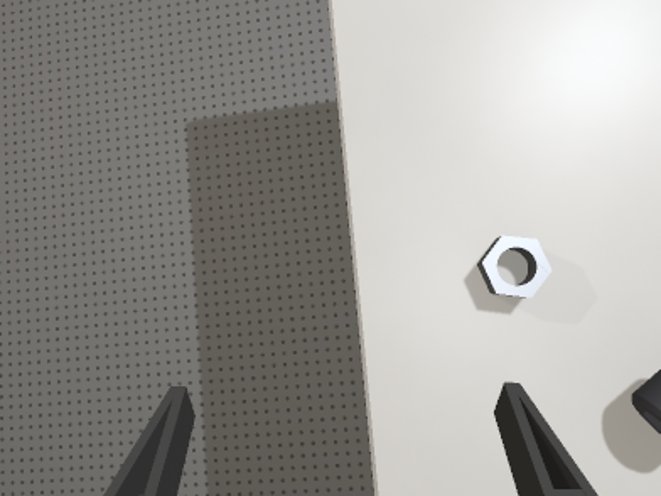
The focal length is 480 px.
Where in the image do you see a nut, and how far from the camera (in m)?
(533, 267), 0.213 m

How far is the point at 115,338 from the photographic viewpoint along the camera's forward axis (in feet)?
3.007

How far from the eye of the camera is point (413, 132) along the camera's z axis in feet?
0.769

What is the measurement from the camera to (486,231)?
22.6cm

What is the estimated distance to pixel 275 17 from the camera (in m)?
0.936

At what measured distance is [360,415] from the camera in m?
0.845

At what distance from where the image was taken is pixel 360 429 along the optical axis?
84.3 centimetres

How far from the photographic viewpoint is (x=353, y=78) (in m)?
0.241

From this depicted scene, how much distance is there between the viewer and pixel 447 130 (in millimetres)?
232
